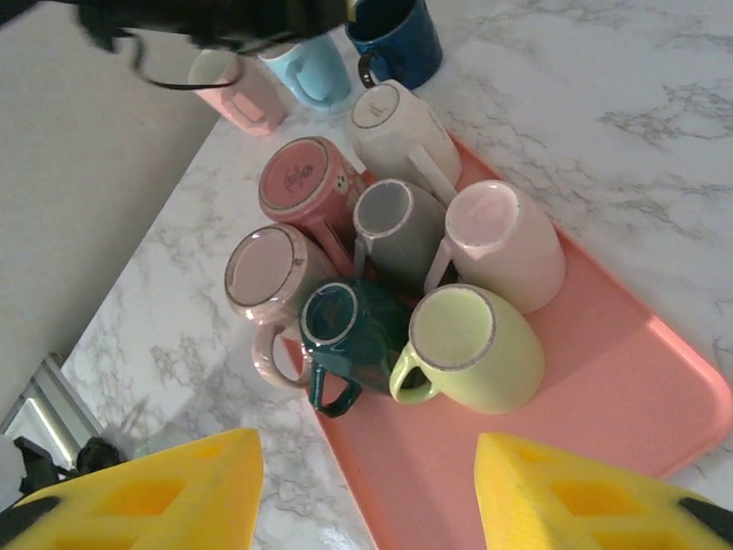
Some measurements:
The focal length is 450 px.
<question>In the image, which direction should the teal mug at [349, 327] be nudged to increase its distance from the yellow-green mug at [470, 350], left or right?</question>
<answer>Left.</answer>
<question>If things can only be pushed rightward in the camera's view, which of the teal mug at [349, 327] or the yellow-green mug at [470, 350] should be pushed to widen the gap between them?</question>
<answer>The yellow-green mug.</answer>
